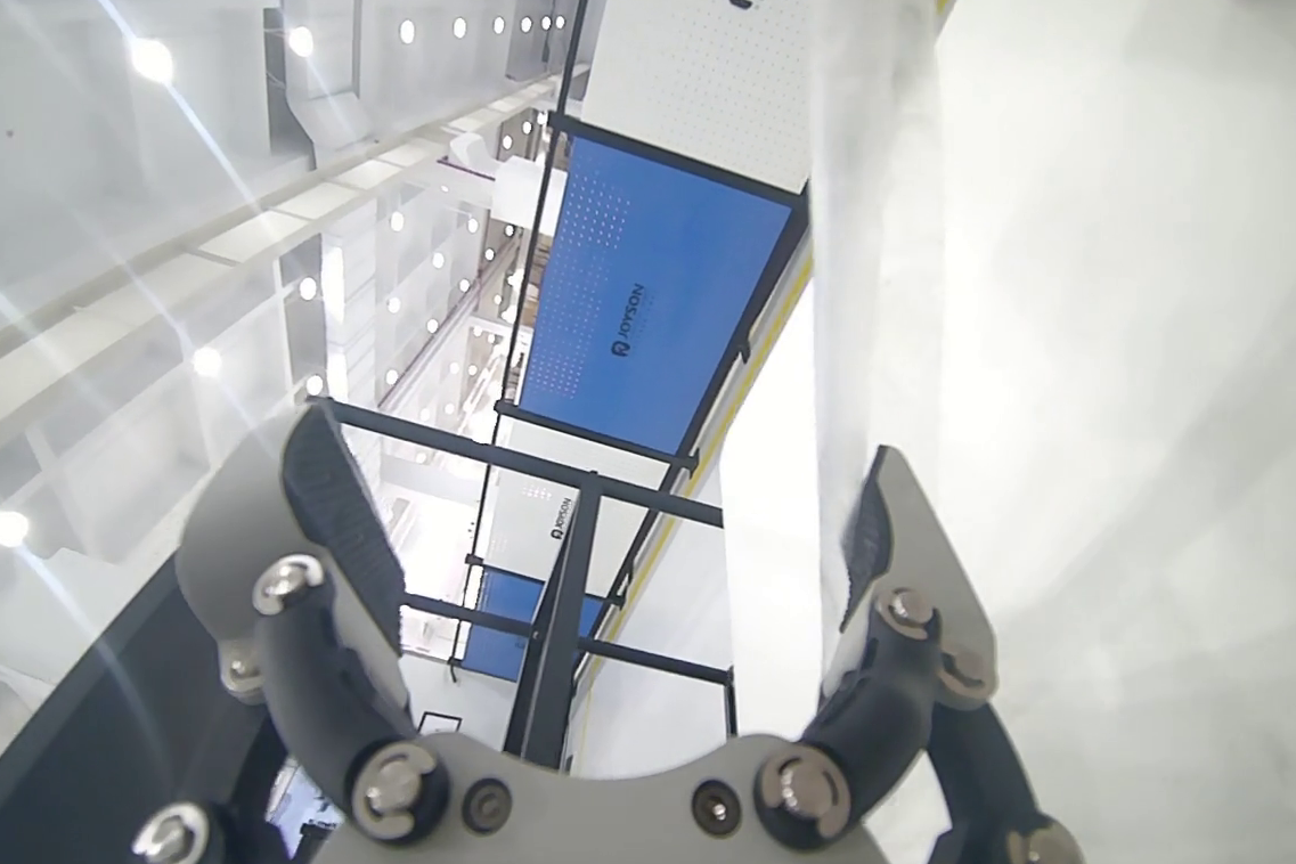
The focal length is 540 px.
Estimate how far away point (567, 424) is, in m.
3.019
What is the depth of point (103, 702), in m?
0.379
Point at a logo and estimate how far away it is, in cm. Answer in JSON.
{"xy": [637, 295], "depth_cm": 254.2}
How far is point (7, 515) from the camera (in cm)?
301.9
